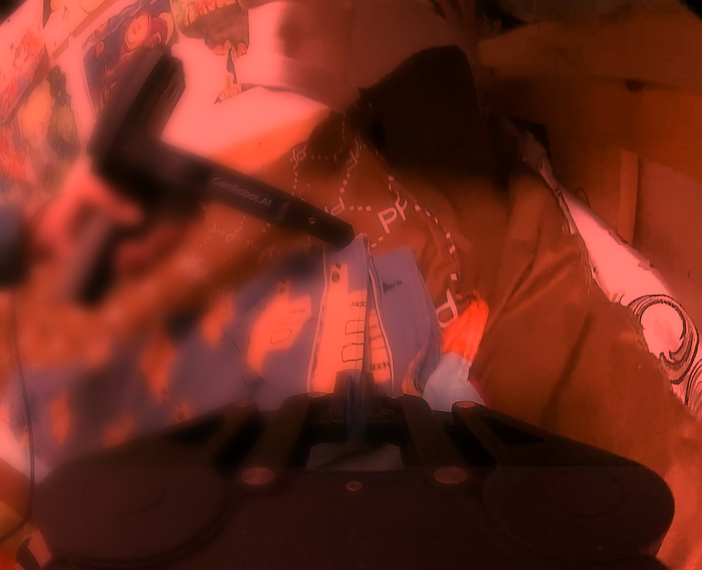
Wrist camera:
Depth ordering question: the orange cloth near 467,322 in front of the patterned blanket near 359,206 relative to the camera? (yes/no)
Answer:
yes
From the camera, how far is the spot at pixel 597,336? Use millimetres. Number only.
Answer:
114
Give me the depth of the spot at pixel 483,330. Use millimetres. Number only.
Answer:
163
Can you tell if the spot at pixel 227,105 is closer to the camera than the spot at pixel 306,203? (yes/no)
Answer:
no
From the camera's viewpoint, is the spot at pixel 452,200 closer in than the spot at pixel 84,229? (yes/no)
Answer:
no
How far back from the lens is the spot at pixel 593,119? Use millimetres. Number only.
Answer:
188
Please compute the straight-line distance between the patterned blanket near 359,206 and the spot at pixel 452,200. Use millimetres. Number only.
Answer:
82
